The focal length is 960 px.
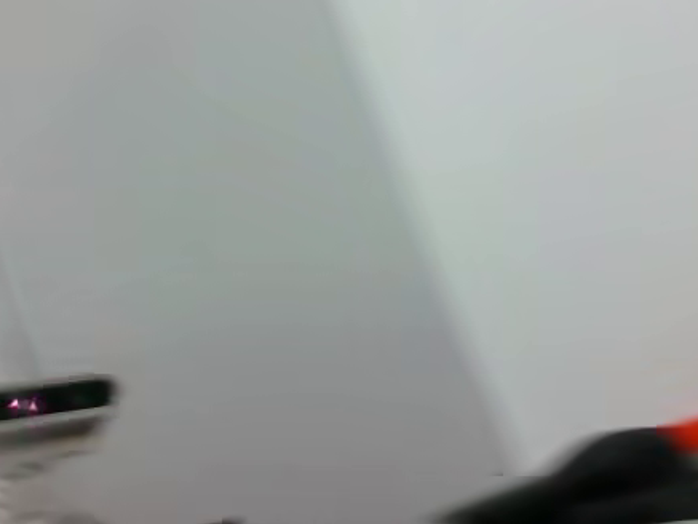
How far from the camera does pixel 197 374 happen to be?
2.439 feet

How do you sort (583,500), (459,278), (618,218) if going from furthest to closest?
(459,278), (618,218), (583,500)

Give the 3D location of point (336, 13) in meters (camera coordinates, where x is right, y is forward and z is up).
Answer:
(-0.012, 0.898, 0.231)

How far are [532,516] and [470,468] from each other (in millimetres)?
294

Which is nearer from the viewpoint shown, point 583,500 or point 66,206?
point 583,500

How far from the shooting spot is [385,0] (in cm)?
84.7

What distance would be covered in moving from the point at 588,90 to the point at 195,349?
1.157 ft

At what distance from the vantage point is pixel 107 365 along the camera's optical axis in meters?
0.713

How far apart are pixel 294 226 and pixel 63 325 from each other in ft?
0.699

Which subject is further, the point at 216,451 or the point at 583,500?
the point at 216,451

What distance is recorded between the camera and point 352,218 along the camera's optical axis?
2.779 feet

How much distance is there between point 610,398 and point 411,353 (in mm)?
169

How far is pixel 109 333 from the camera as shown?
2.363 ft

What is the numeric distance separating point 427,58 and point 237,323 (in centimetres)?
27.8

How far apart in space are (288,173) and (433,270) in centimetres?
16.0

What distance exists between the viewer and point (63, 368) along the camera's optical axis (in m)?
0.698

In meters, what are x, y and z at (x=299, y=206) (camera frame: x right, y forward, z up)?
(-0.042, 0.825, 0.047)

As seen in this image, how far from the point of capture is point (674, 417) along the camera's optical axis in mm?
716

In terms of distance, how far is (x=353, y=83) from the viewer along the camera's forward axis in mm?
887

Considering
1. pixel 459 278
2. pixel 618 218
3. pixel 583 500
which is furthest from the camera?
pixel 459 278

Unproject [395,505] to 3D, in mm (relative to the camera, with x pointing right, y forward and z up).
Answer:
(37, 793, -198)

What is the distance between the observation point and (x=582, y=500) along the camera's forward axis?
52.7 cm
